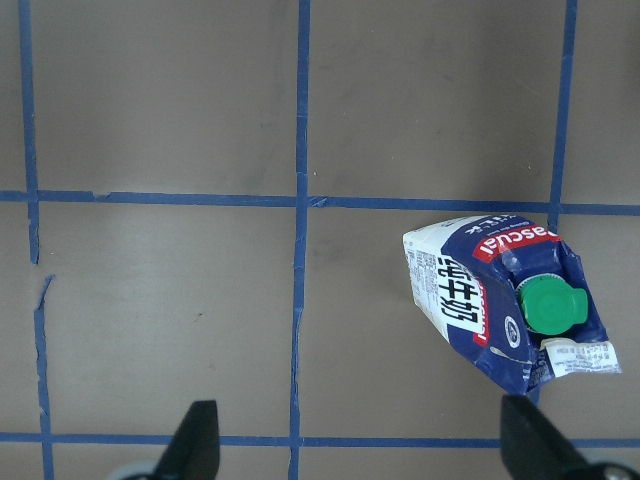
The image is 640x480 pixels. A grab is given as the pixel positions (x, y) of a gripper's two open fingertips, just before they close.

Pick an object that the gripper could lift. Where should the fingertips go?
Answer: [[468, 381], [609, 321]]

